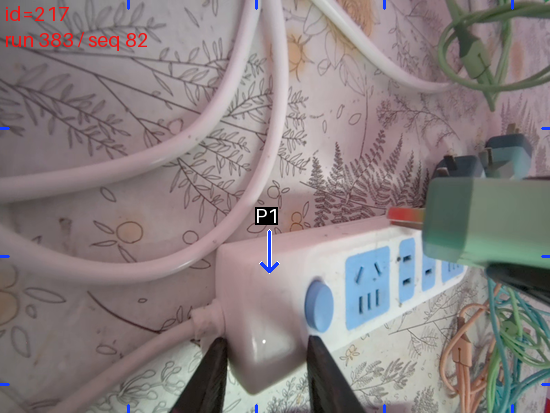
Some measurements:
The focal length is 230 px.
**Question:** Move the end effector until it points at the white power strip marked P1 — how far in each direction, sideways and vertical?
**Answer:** The offset is 0.000 m to the left and 0.035 m up.

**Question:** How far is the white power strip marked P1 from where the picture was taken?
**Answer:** Roughly 0.081 m.

